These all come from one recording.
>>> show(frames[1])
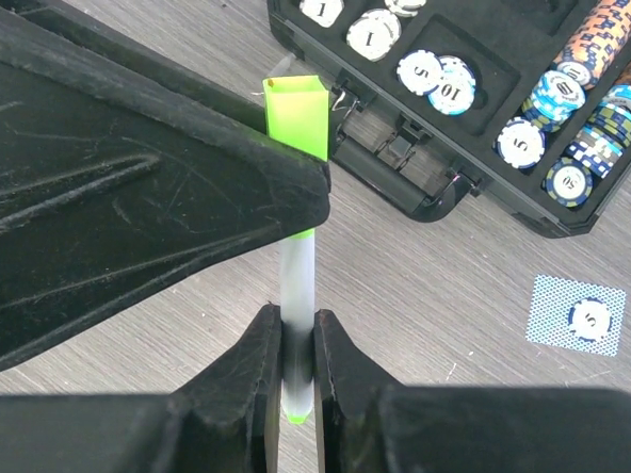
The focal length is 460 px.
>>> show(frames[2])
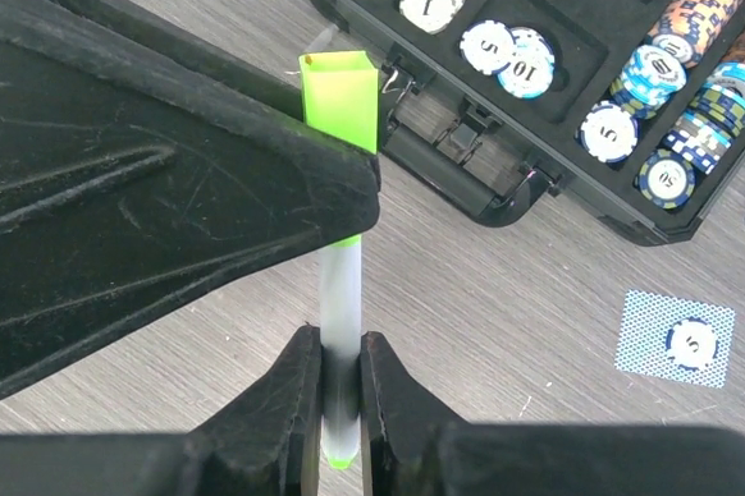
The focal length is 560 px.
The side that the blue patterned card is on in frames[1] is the right.
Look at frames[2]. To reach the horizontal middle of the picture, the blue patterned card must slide left.
